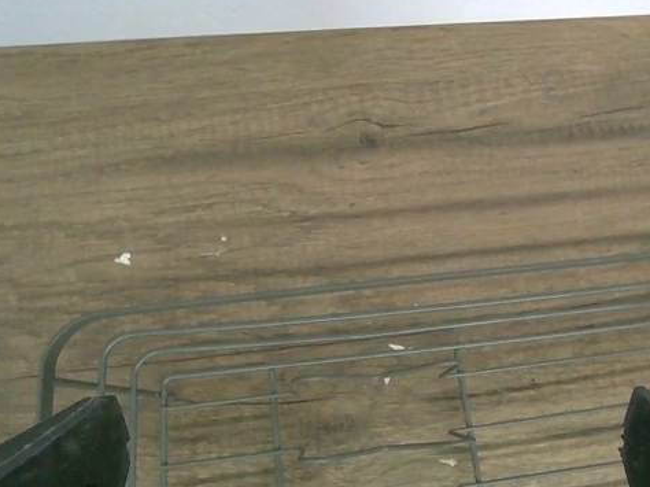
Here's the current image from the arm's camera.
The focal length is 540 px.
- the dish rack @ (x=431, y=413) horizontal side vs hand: right
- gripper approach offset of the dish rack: 6.9 in
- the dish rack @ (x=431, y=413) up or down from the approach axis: down
